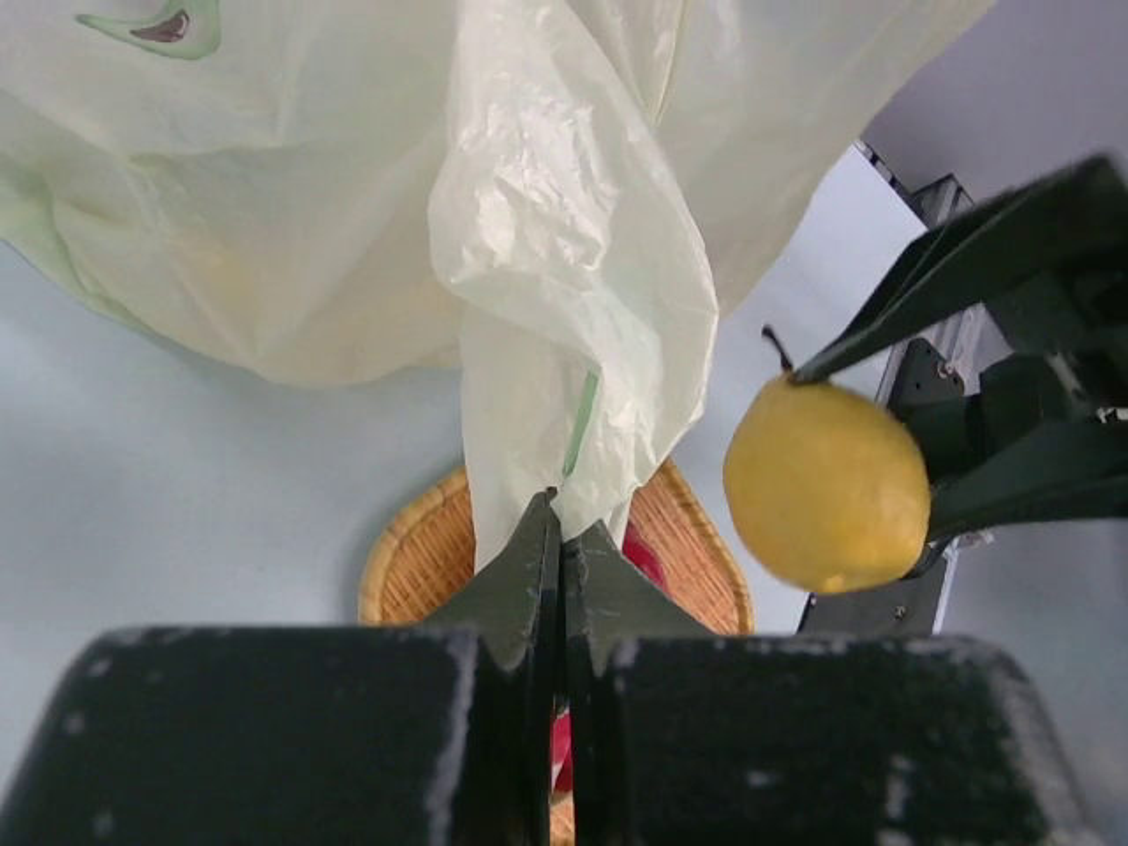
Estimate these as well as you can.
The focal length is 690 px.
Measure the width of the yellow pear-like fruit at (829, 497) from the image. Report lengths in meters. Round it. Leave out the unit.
0.07
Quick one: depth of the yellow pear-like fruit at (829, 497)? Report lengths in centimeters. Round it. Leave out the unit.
23
